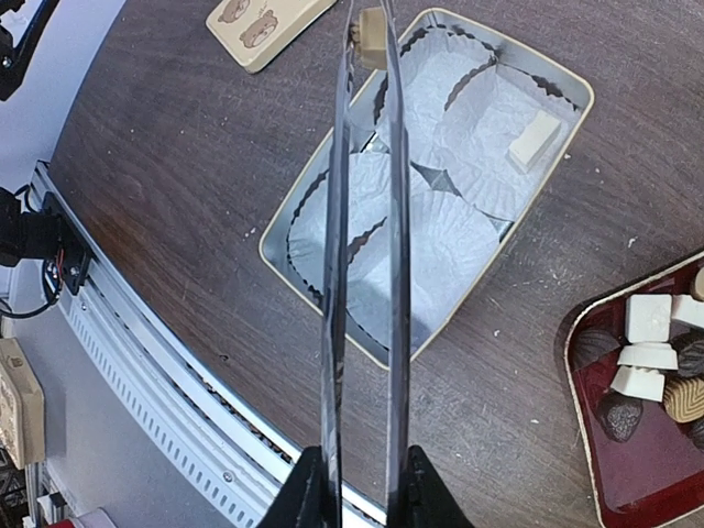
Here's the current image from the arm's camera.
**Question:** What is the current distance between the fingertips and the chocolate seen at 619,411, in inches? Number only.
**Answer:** 6.8

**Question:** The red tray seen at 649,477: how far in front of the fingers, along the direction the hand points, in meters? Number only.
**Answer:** 0.032

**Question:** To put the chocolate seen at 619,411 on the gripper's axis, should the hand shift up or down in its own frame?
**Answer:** down

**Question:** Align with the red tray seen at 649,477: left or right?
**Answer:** right

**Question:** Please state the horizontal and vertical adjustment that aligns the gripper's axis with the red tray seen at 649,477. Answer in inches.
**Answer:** right by 7.6, down by 4.4

